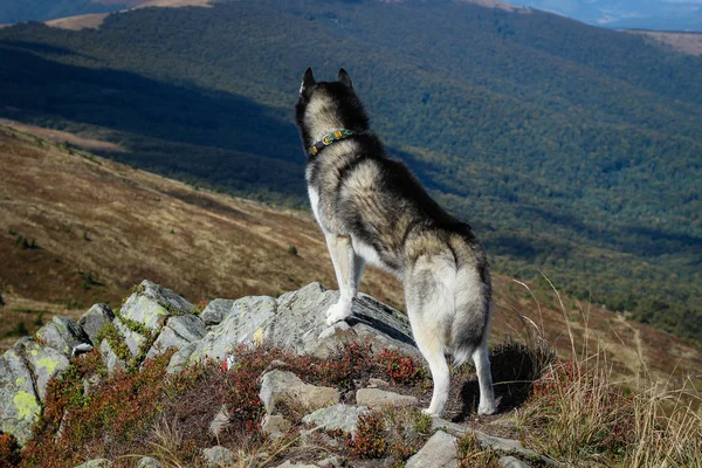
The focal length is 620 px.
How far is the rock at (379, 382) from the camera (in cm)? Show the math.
Endpoints: (368, 382), (389, 383)
Physical size ≈ 29.6 cm
Size in pixels = √((389 - 368)² + (383 - 382)²) = 21 px
Distance = focal length · physical size / size in pixels = 620 · 29.6 / 21 = 873.9 cm
